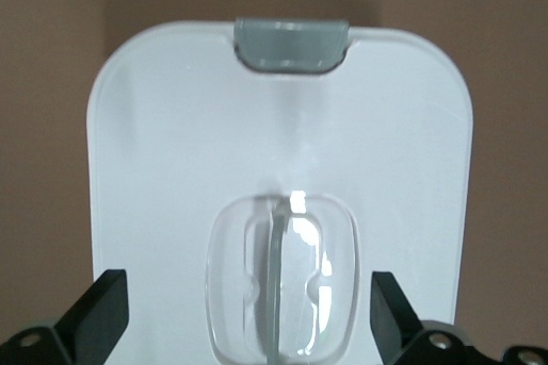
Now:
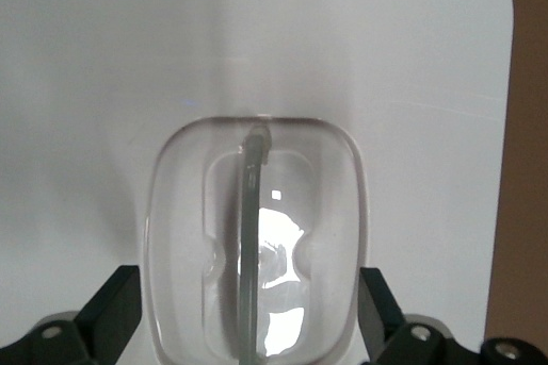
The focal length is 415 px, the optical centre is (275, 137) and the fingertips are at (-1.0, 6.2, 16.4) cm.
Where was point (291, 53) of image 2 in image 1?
[306, 152]
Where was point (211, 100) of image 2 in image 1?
[251, 184]
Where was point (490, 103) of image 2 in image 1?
[452, 184]
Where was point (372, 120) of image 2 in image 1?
[364, 197]
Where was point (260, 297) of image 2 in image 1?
[281, 314]
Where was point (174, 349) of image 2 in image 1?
[224, 347]
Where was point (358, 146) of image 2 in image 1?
[354, 215]
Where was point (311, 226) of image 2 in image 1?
[319, 268]
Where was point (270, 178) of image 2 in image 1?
[290, 235]
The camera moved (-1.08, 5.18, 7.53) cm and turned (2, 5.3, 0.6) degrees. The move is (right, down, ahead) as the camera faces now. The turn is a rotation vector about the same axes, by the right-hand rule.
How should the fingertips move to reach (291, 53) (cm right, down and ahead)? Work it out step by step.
Match in image 1: (306, 152)
Lens distortion: small
Corrected for the turn = (306, 152) rotated by (-2, -5.3, -0.6) degrees = (268, 166)
Parallax in y = 166 - 53 = 113 px
Pixels from centre = 166 - 137 = 29 px
Depth = (focal length · move down - pixels from centre · move ahead) / parallax = (415 · 5.18 - 29 · 7.53) / 113 = (2149.7 - 218.37) / 113 = 1931.33 / 113 = 17.1 cm
Right of the camera = (x - centre x) · depth / focal length = (291 - 275) · 17.1 / 415 = 0.7 cm
Down from the camera = (y - centre y) · depth / focal length = (53 - 137) · 17.1 / 415 = -3.5 cm
Offset = (right, down, depth) - fingertips = (0.7, -3.5, 17.1) - (-1.0, 6.2, 16.4) = (1.7, -9.7, 0.7) cm
Is that point where the fingertips would close? no
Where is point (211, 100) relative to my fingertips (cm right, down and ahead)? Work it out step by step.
Match in image 1: (251, 184)
Lens distortion: small
Corrected for the turn = (251, 184) rotated by (-2, -5.3, -0.6) degrees = (213, 200)
Parallax in y = 200 - 100 = 100 px
Pixels from centre = 200 - 137 = 63 px
Depth = (focal length · move down - pixels from centre · move ahead) / parallax = (415 · 5.18 - 63 · 7.53) / 100 = (2149.7 - 474.39) / 100 = 1675.31 / 100 = 16.8 cm
Right of the camera = (x - centre x) · depth / focal length = (211 - 275) · 16.8 / 415 = -2.6 cm
Down from the camera = (y - centre y) · depth / focal length = (100 - 137) · 16.8 / 415 = -1.5 cm
Offset = (right, down, depth) - fingertips = (-2.6, -1.5, 16.8) - (-1.0, 6.2, 16.4) = (-1.6, -7.7, 0.4) cm
Is that point where the fingertips would close? no
